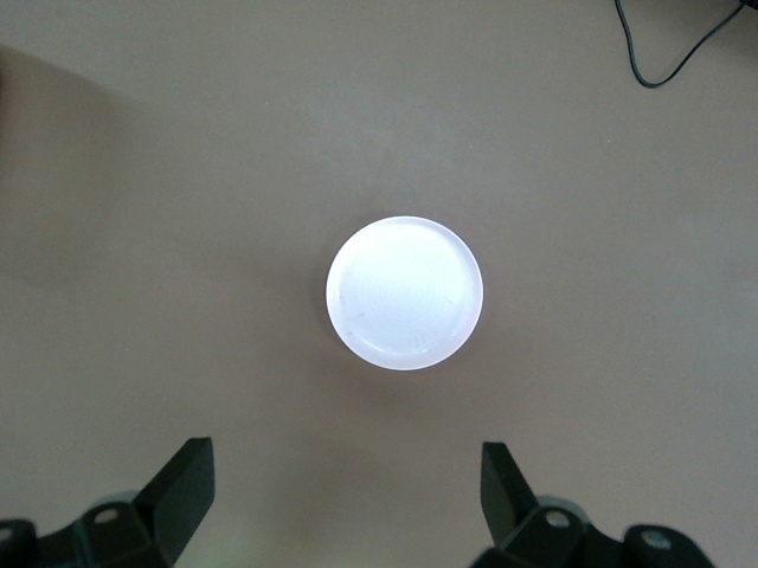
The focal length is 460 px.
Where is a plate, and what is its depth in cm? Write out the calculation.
Location: (404, 283)
Opposite edges: (326, 293), (482, 293)
Apparent size = 482 − 326 = 156 px
True size ≈ 18.6 cm
Distance = focal length × true size / apparent size = 460 × 18.6 / 156 = 54.8 cm
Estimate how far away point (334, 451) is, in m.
0.59
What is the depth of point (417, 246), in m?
0.55
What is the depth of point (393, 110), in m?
0.53
